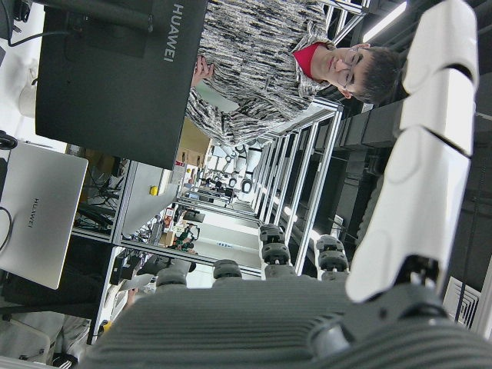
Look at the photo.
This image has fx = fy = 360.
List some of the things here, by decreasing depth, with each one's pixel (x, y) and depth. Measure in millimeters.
silver laptop: [41, 191]; 840 mm
black computer monitor: [115, 89]; 717 mm

